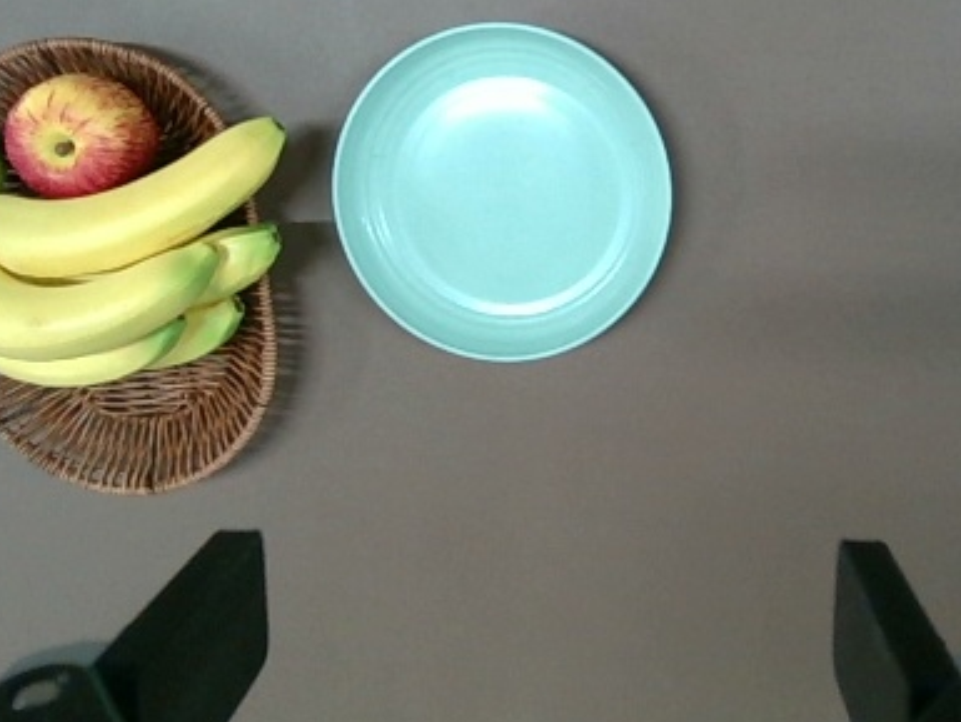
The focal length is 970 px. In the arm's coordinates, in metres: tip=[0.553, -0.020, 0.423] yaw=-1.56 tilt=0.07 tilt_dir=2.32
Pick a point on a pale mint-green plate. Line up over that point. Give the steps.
Pale mint-green plate: at (502, 181)
Going straight down, the gripper lands at: (633, 239)
Gap right in the picture ≈ -0.078 m
Gap up in the picture ≈ 0.034 m
Picture right, in the arm's axes = (cos(yaw), sin(yaw)) = (cos(-1.56), sin(-1.56)) = (0.011, -1.000)
Picture up, in the arm's axes = (-sin(yaw), cos(yaw)) = (1.000, 0.011)
Move = gap right · picture right + gap up · picture up = -0.078 · (0.011, -1.000) + 0.034 · (1.000, 0.011) = (0.033, 0.078) m
New position = tip + move = (0.553, -0.020) + (0.033, 0.078) = (0.586, 0.058) m
Distance to move = √(0.033² + 0.078²) = 0.085 m
Already lined up (within 0.02 m)? 0.085 ≥ 0.02, so no
